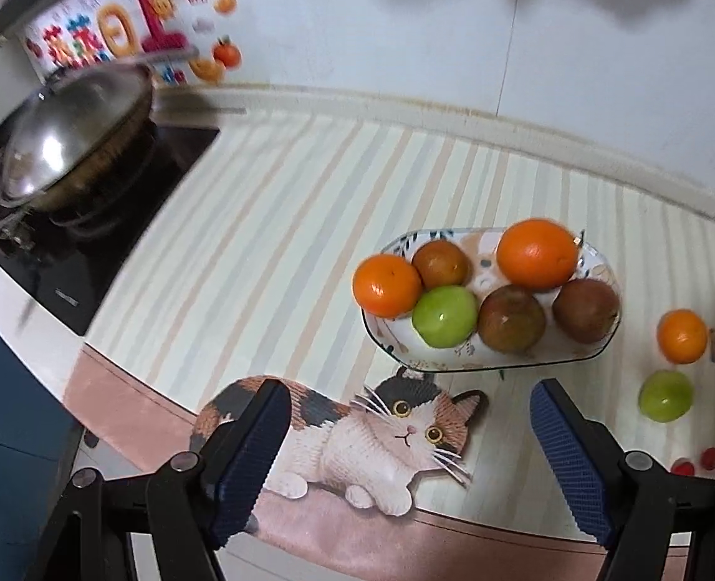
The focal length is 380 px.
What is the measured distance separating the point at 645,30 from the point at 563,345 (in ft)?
1.250

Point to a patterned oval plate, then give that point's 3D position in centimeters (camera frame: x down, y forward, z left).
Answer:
[604, 262], at (-3.0, 36.6, -27.7)

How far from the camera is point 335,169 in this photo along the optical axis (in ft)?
1.687

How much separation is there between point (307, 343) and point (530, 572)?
0.322 metres

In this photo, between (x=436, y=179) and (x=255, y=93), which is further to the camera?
(x=255, y=93)

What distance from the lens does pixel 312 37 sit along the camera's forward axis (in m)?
0.464

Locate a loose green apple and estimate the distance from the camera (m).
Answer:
(666, 396), 0.272 m

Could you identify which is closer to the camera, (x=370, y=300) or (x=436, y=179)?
(x=370, y=300)

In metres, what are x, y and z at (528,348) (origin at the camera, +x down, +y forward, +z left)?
(0.055, 0.326, -0.156)

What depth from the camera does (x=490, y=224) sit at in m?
0.442

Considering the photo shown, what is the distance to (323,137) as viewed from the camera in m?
0.552

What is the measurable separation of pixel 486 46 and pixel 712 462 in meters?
0.573

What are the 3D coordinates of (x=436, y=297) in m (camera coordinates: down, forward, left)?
(0.006, 0.340, -0.071)

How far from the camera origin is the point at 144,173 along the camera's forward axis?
1.737ft

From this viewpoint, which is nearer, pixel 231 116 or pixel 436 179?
pixel 436 179

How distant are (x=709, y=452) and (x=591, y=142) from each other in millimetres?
443

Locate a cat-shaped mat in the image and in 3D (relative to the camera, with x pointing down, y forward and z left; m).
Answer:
(369, 434), at (0.135, 0.344, -0.009)

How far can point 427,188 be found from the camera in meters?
0.481

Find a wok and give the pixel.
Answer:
(63, 144)

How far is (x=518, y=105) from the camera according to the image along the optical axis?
44.5 centimetres

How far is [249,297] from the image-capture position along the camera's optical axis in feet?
1.416
